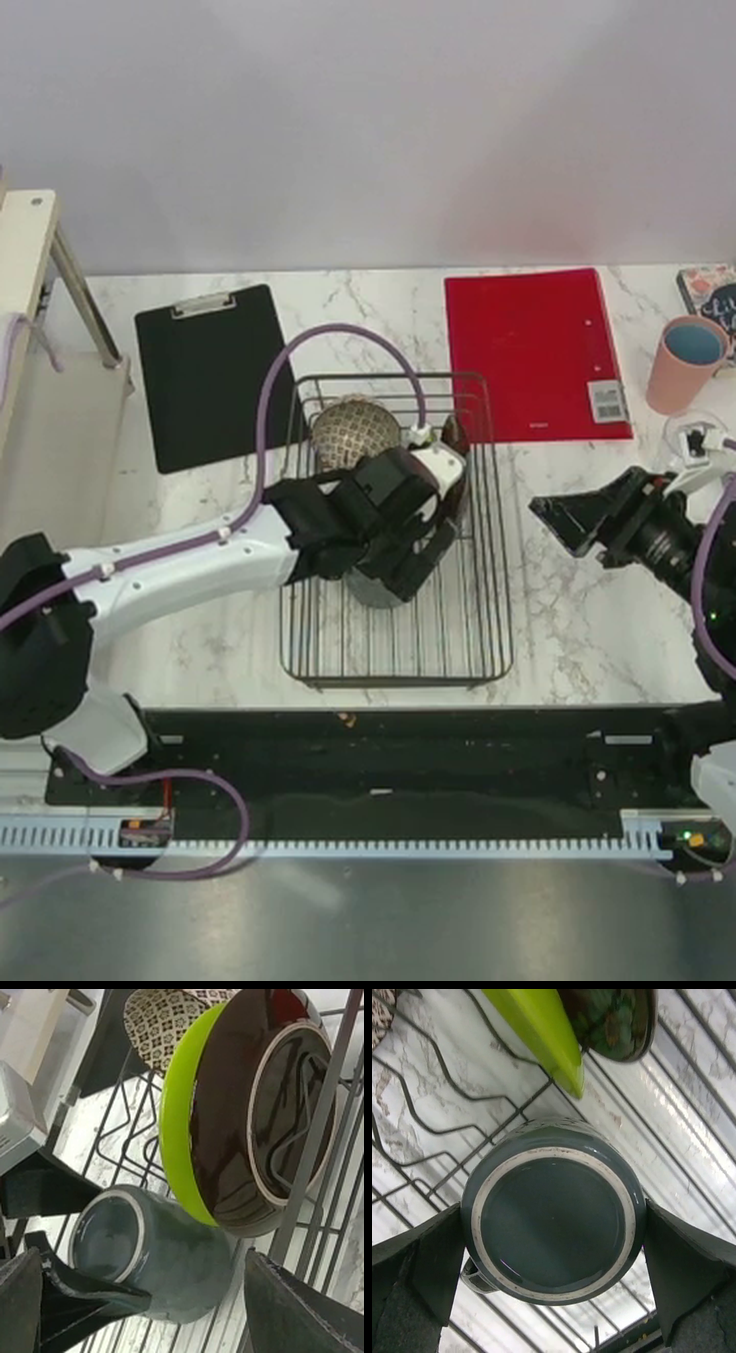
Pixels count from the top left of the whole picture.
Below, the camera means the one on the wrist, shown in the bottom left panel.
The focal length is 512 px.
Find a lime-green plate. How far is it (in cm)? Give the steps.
Position in the image: (185, 1125)
Opposite edges: (186, 1210), (192, 1022)
Apparent size = sqrt((192 - 186)^2 + (1210 - 1022)^2) = 188 px
Actual size: about 11.3 cm
Depth = focal length * actual size / apparent size = 512 * 11.3 / 188 = 30.8 cm
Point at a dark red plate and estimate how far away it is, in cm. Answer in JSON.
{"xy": [256, 1100], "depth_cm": 27.9}
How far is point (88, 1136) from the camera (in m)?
0.63
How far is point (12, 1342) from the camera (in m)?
0.12
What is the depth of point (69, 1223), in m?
0.59
